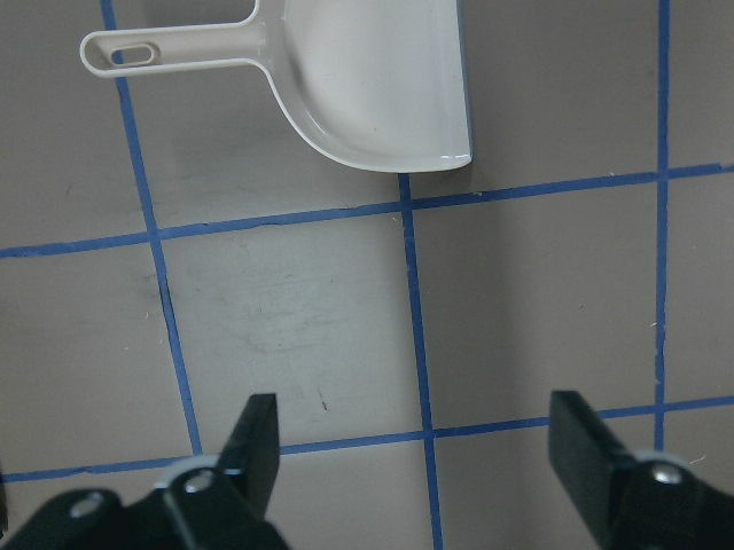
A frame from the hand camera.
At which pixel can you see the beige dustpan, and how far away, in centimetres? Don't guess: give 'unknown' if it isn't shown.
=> (379, 79), 47.0 centimetres
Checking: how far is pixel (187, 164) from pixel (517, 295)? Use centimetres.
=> 33.2 centimetres
